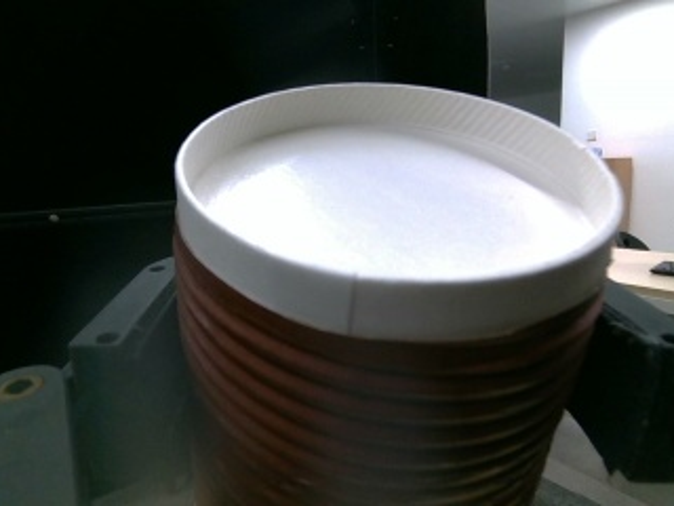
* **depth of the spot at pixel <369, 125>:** 0.3 feet
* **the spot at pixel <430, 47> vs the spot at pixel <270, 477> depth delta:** 4.4 feet
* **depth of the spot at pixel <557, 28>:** 14.1 feet
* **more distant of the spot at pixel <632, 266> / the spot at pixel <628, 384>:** the spot at pixel <632, 266>
